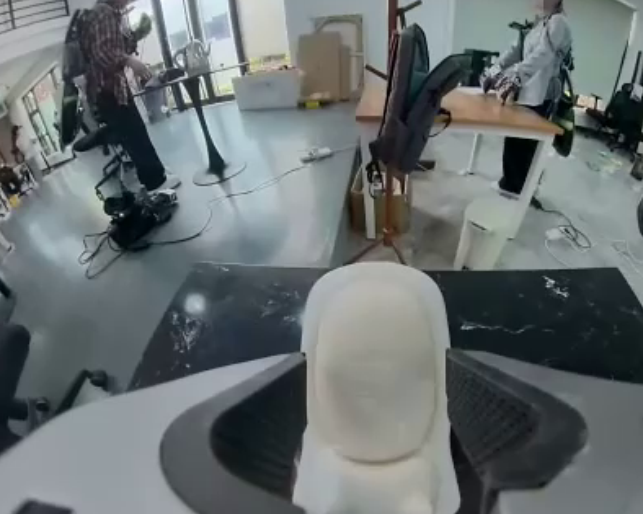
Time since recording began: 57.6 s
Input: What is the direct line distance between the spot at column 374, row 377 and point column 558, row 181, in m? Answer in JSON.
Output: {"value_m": 2.699}
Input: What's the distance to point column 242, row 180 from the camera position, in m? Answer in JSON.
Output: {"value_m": 1.657}
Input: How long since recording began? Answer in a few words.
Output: 57.6 seconds
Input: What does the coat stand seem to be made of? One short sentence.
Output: It seems to be made of wood.
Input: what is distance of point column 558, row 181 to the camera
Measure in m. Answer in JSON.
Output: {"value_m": 1.561}
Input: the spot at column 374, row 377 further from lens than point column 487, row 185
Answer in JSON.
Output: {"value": false}
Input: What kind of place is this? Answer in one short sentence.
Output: It is a large indoor workspace with tables and equipment.
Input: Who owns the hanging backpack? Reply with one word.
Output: Unknown
